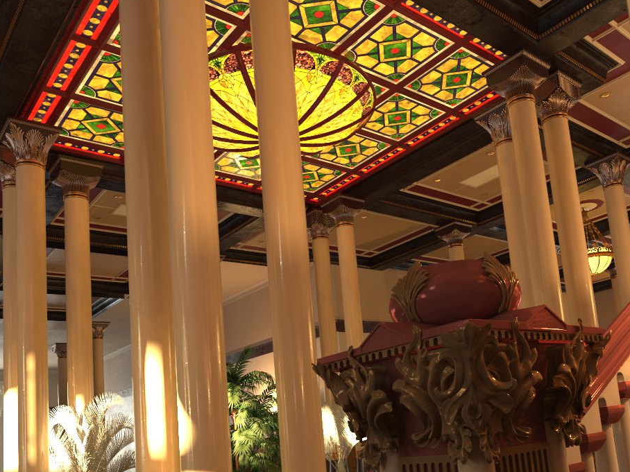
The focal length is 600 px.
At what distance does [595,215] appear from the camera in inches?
610

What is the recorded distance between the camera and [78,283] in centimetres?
957

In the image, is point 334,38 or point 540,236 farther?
point 334,38

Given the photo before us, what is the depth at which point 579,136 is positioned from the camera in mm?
10924

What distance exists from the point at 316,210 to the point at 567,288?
6.00 metres

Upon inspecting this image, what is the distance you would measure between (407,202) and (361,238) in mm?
2792

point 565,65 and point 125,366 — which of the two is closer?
point 565,65

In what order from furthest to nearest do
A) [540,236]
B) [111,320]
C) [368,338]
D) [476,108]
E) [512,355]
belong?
[111,320] > [476,108] > [540,236] > [368,338] > [512,355]

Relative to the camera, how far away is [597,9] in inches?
292

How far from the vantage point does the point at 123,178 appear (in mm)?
11001

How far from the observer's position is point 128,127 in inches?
219

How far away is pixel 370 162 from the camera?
1146cm

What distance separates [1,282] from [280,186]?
13180 mm

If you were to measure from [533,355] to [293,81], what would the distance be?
481 cm

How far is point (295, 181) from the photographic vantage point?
5.22 metres

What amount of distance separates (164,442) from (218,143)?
19.1 feet

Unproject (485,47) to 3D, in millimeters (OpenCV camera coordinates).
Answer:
(2272, -2511, 8482)

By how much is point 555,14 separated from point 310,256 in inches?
381

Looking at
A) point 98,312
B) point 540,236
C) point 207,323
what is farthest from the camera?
point 98,312

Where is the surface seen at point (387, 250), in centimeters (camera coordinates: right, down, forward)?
(203, 40, 1694)

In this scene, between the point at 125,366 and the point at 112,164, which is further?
the point at 125,366

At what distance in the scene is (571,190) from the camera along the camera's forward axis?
27.0ft

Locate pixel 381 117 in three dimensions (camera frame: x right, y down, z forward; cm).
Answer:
(106, -187, 1005)
